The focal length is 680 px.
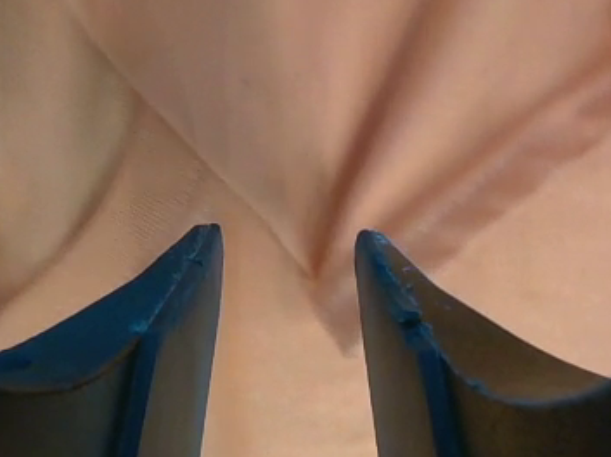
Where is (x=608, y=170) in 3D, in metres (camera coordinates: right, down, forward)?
(0.087, -0.017, 0.194)

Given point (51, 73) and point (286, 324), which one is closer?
point (51, 73)

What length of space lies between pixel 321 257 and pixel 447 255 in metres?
0.037

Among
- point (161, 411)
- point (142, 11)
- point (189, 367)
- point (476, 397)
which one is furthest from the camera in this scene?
point (142, 11)

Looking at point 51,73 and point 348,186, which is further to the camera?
point 348,186

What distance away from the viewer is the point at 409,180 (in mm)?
181

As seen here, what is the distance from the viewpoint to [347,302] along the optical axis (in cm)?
19.4

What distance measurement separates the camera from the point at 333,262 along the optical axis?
0.187 metres

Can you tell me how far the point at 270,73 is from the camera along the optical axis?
15.9 centimetres

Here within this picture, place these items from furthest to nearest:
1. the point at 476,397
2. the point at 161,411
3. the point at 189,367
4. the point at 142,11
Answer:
the point at 142,11 → the point at 189,367 → the point at 161,411 → the point at 476,397

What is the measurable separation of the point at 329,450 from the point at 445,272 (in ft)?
0.227

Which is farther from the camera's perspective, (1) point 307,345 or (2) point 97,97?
(1) point 307,345

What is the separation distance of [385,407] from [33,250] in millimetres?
97

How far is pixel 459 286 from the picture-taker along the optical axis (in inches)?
7.92

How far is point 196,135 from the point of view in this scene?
0.528ft

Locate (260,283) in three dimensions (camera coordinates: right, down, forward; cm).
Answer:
(-1.2, 1.5, 18.6)

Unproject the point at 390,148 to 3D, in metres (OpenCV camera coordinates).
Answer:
(0.022, -0.021, 0.175)

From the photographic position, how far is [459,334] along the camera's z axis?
0.293 ft

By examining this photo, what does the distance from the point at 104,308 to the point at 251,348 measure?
103 millimetres

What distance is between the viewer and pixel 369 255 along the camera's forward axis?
13.4cm

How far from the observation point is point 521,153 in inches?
7.29

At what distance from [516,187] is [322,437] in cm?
9.7

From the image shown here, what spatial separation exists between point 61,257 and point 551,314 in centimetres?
14.6
